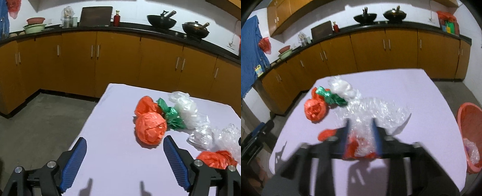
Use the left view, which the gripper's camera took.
Checking: how far is the flat red bag at column 216, row 157 from my camera right now? Reply in plain English.
Answer:
The estimated depth of the flat red bag at column 216, row 157 from the camera is 0.162 m.
Give me the depth of the pale purple table at column 118, row 177. Reply in plain English.
Answer:
The z-distance from the camera to the pale purple table at column 118, row 177 is 0.181 m.
Estimate how far from the lens the orange bag ball at column 150, row 129 is. Reply in plain English.
Answer:
In camera coordinates, the orange bag ball at column 150, row 129 has a depth of 0.231 m.
Estimate how far from the lens the green foil wrapper at column 173, row 115 is. Reply in plain English.
Answer:
The distance from the camera to the green foil wrapper at column 173, row 115 is 0.272 m.
camera to the spot at pixel column 45, row 92 distance pls
Reply in plain English.
Answer:
Seen from the camera, the spot at pixel column 45, row 92 lies at a depth of 1.450 m.
Give me the range from the camera to the spot at pixel column 75, row 43. Reply in plain English.
Answer:
From the lens, the spot at pixel column 75, row 43 is about 1.068 m away.
Depth-wise, how much farther is the spot at pixel column 98, row 125 than the spot at pixel column 175, row 195? Reply in plain English.
Answer:
The spot at pixel column 98, row 125 is more remote from the camera than the spot at pixel column 175, row 195 by 0.145 m.
What is the true 3D distance from the pale purple table at column 118, row 177 to the green foil wrapper at column 173, row 115? Reply in plain English.
Answer:
The estimated distance from the green foil wrapper at column 173, row 115 to the pale purple table at column 118, row 177 is 0.181 m.
